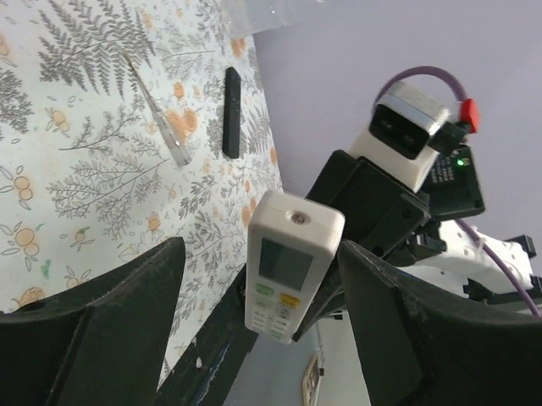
camera depth of point [185, 16]: 439 mm
foreground pick, point [190, 191] vs point [389, 29]: point [190, 191]
measured depth of point [517, 258]: 434 mm
